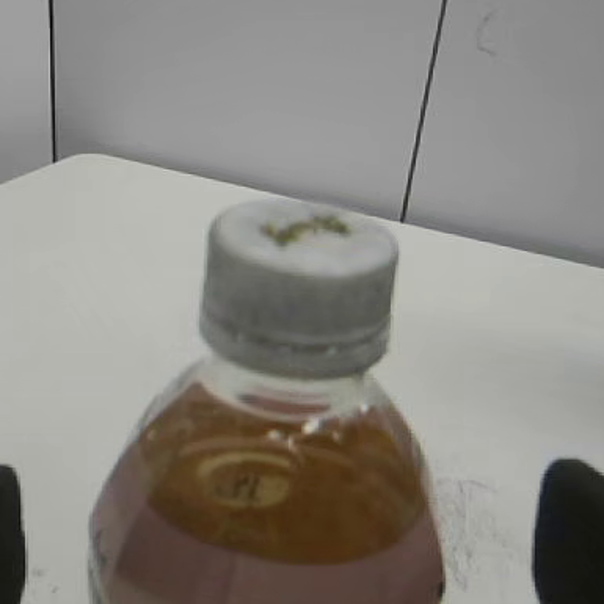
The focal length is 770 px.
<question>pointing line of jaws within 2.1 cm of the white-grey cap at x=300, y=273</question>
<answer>nope</answer>
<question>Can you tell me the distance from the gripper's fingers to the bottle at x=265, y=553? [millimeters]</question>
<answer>7</answer>
